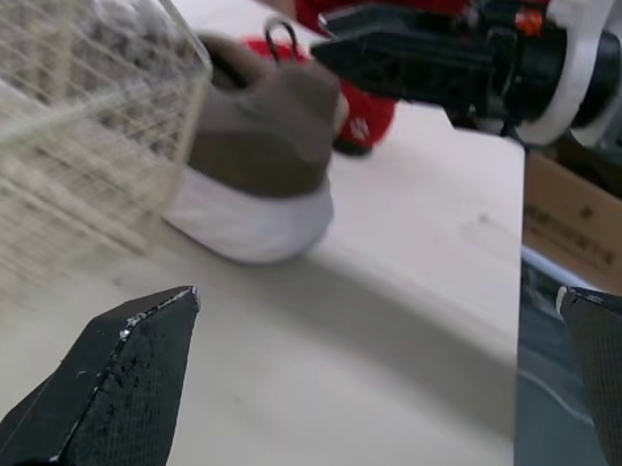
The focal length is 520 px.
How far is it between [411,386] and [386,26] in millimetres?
172

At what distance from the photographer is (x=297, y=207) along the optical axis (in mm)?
282

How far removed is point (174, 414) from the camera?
87 millimetres

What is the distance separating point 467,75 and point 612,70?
0.065 meters

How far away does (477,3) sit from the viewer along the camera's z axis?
231mm

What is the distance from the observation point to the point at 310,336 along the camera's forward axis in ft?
0.870

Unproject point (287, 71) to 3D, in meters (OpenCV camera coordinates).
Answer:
(-0.012, -0.087, 0.290)

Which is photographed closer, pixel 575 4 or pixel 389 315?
pixel 575 4

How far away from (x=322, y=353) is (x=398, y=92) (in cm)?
12.9

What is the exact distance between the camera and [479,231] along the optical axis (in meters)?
0.424

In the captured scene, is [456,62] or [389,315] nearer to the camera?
[456,62]

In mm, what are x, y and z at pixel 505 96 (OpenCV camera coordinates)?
(83, -58, 222)

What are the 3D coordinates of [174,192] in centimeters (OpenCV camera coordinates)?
(-6.7, -2.0, 26.1)

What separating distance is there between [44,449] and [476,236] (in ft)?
1.298

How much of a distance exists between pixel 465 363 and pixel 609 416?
22.6cm

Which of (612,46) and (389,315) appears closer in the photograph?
(612,46)

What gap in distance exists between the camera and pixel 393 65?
213 millimetres

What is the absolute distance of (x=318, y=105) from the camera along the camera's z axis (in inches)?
11.42

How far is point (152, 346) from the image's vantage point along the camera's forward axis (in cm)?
7.8

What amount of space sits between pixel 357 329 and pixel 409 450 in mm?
71

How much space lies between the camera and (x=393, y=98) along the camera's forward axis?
0.224m
